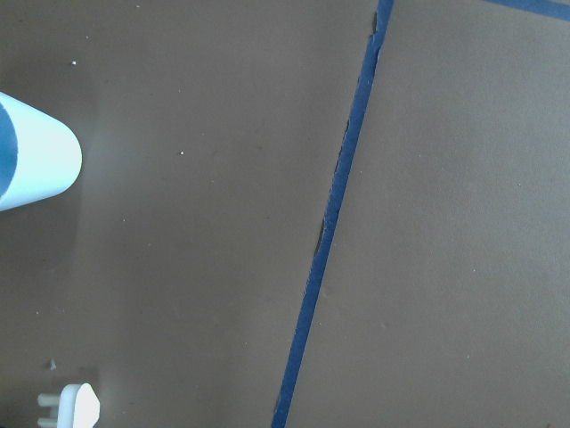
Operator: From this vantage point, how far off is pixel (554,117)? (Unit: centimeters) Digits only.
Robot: 28.6
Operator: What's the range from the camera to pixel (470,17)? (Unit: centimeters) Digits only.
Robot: 28.4
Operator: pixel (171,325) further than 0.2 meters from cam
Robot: Yes
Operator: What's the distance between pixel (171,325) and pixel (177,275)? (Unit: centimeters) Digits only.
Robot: 3.9
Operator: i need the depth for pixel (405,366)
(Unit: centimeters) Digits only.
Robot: 30.3
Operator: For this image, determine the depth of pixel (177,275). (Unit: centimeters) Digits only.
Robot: 30.5
